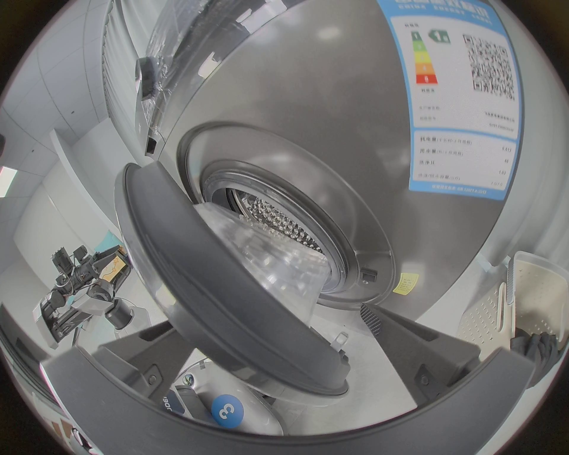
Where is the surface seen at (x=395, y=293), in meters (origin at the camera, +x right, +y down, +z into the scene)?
(0.141, 0.084, 0.160)

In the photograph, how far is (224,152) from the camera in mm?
152

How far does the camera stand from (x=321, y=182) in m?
0.116

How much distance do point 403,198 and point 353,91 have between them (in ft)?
0.224

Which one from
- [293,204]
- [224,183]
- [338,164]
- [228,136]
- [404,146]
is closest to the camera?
[404,146]

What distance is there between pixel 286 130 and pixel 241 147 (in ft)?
0.190

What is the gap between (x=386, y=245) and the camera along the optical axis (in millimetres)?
120

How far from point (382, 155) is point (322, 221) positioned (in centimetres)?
9.4

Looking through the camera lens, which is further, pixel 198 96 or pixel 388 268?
pixel 388 268

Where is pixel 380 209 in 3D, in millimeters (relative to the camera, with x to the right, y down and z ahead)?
(68, -13, 99)

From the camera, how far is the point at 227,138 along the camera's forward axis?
0.131 meters

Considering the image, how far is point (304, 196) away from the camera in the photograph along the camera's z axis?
0.144m

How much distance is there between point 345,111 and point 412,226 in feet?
0.289

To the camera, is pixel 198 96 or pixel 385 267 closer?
pixel 198 96

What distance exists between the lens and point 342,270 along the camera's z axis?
0.655 ft

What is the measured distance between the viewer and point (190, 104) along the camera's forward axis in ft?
0.358

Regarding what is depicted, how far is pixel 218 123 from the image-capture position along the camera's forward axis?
0.385 feet

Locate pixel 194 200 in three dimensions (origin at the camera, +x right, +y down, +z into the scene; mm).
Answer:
(-220, -67, 340)

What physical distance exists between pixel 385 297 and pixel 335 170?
0.194 metres

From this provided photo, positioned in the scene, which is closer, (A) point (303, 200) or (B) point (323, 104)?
(B) point (323, 104)

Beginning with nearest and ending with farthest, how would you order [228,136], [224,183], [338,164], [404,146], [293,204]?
[404,146]
[338,164]
[228,136]
[293,204]
[224,183]

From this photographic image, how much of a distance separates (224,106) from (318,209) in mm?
123

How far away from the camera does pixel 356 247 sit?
0.153 metres
